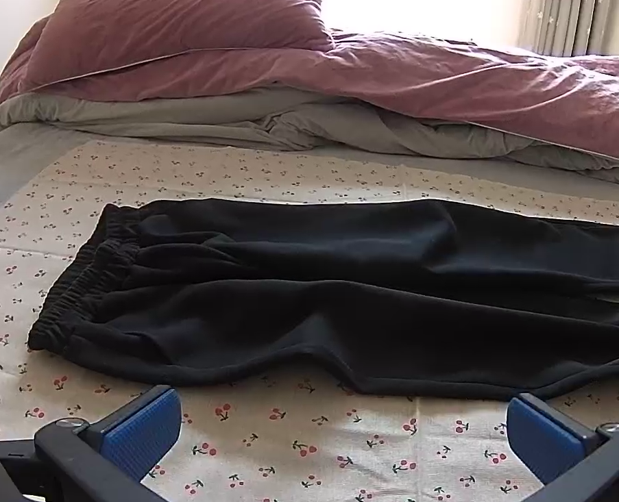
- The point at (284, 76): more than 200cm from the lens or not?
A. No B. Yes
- A
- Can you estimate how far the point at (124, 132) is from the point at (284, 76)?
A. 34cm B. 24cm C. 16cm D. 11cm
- A
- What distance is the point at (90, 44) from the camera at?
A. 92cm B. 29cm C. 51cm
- A
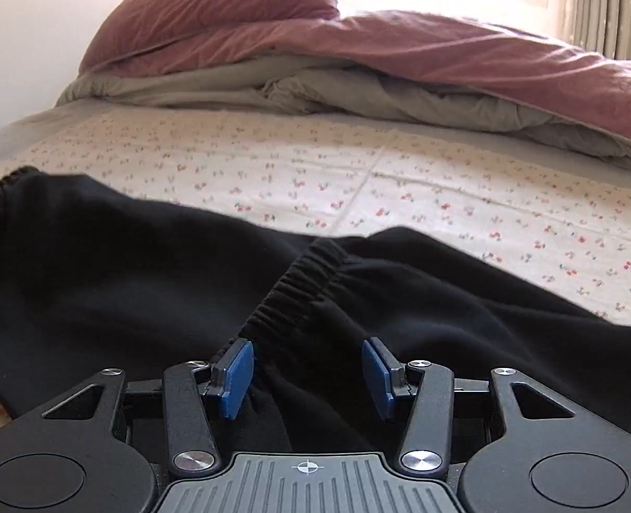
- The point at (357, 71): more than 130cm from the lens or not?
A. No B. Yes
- A
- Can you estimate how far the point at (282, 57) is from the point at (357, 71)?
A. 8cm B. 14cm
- B
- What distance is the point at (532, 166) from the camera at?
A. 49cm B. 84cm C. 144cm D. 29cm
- A
